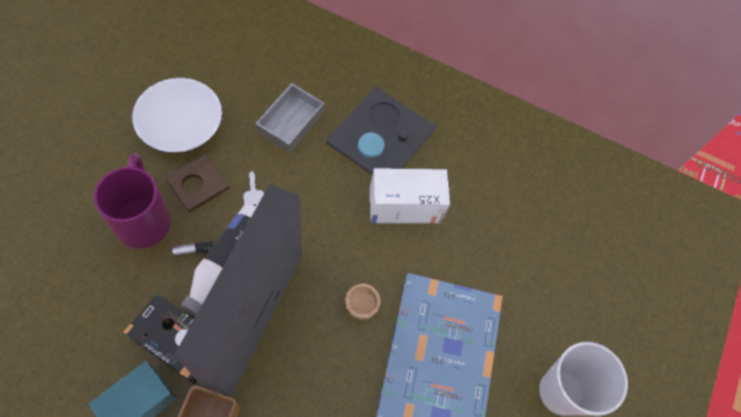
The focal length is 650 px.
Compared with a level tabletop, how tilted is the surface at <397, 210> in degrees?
90
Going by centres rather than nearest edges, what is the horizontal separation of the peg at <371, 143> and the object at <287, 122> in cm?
13
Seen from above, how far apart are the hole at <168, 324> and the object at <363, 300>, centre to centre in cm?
24
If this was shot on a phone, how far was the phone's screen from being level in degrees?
25
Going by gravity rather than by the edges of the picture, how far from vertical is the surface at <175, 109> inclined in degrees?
89
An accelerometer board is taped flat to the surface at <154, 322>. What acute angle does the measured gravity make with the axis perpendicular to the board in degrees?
0
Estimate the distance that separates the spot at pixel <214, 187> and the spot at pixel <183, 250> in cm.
10
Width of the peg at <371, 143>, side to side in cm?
4
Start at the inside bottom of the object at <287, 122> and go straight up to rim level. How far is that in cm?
2
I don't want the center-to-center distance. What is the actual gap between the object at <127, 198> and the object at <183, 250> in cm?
2
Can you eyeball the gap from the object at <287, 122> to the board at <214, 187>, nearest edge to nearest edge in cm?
8
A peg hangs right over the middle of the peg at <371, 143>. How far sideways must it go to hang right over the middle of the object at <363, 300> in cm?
24
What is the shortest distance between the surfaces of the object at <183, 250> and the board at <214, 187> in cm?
5
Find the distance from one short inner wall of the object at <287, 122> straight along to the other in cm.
8
